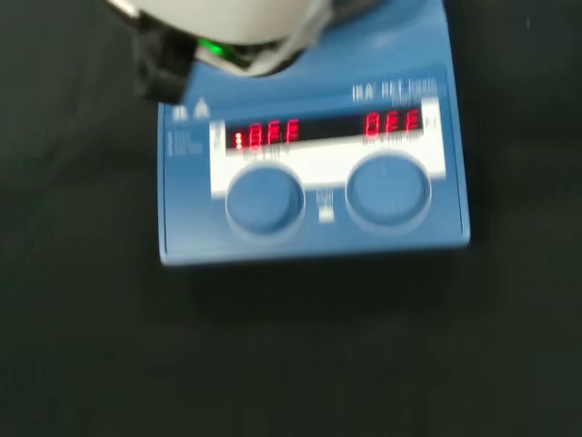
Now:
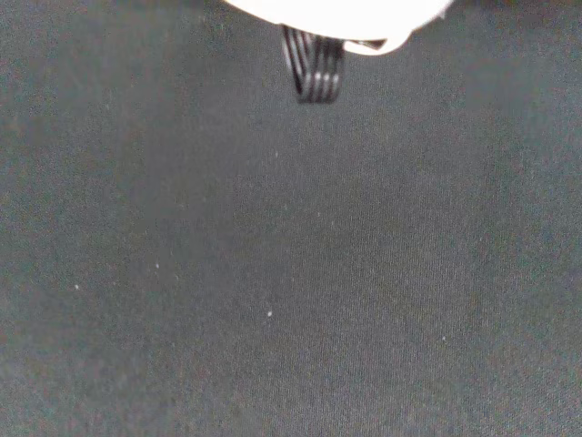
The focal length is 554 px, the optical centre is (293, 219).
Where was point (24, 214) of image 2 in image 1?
out of view
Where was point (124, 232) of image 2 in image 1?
out of view
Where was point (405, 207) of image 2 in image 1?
out of view
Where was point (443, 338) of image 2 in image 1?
out of view
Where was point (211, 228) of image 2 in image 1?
out of view
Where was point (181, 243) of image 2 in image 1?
out of view
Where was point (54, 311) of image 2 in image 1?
out of view
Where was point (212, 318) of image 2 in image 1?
out of view
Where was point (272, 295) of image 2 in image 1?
out of view
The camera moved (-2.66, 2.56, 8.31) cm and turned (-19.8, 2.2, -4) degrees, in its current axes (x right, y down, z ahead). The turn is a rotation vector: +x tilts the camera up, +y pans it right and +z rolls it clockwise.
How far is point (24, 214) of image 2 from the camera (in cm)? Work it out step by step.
Same point in image 1: out of view, so can't triangulate
Estimated depth ≈ 20.5 cm
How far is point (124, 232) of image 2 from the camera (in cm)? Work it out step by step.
Same point in image 1: out of view, so can't triangulate
Estimated depth ≈ 20.1 cm
